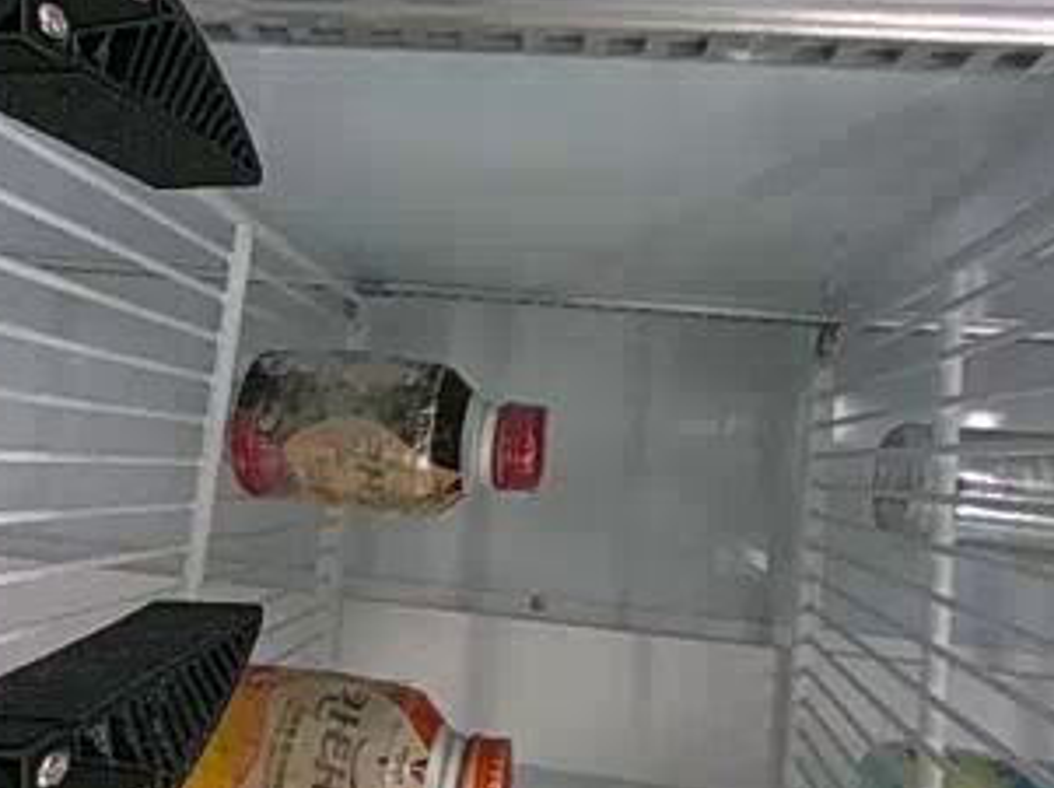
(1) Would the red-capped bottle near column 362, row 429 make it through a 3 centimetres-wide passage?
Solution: no
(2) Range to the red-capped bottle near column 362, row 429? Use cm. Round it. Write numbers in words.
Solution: thirty centimetres
